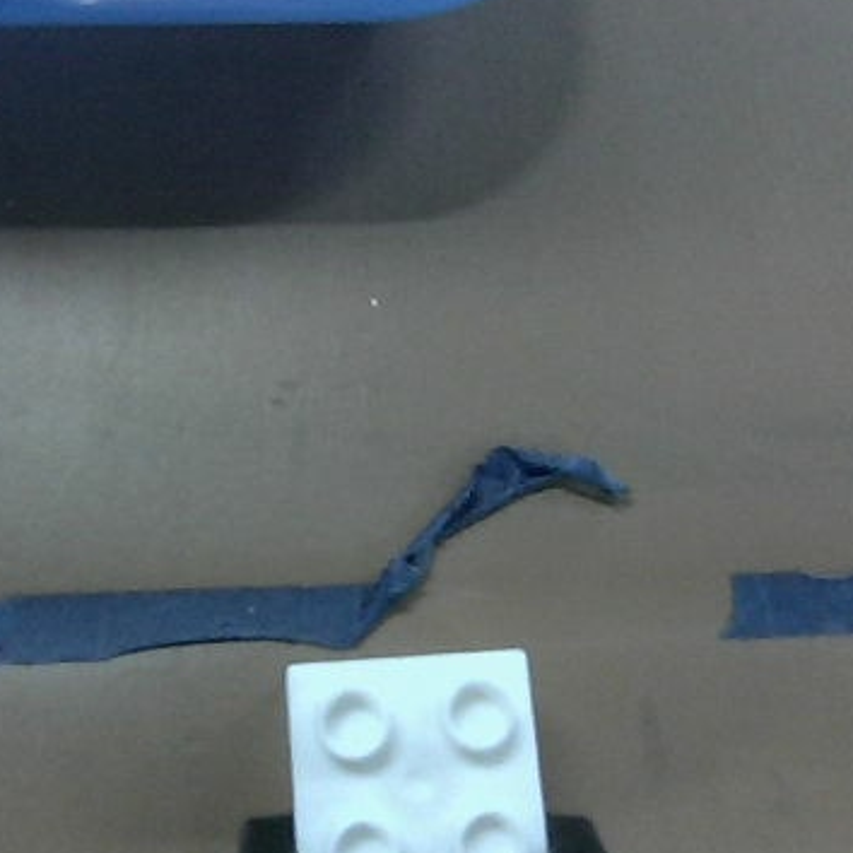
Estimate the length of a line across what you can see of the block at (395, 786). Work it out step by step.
Real span: about 3.2 cm
Edges: (294, 795), (539, 775)
Apparent span = sqrt((539 - 294)^2 + (795 - 775)^2) = 246 px
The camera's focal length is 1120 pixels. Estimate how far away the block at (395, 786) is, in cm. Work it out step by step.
Depth = focal length * real span / apparent span = 1120 * 3.2 / 246 = 14.6 cm
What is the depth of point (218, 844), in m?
0.16
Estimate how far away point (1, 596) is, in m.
0.17
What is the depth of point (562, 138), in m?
0.19
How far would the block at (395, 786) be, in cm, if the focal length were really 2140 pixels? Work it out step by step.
Depth = focal length * real span / apparent span = 2140 * 3.2 / 246 = 27.8 cm
